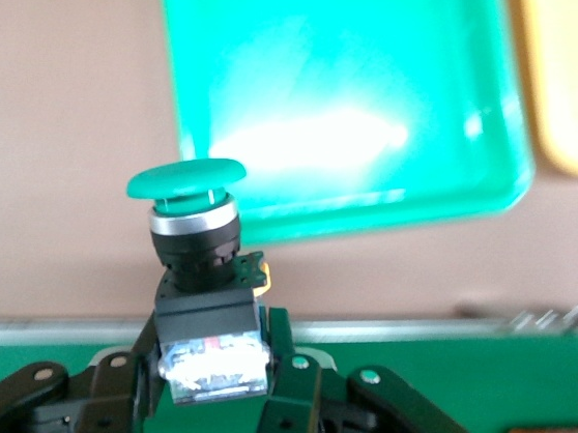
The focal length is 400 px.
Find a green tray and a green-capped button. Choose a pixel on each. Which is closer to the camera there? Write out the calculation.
Green tray: pixel (344, 64), depth ≈ 32.1 cm
Green-capped button: pixel (188, 186), depth ≈ 12.2 cm
Depths: 12.2 < 32.1
Closer to the camera: green-capped button
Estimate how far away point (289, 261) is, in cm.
31.7
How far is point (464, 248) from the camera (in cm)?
31.2
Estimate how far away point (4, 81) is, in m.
0.334
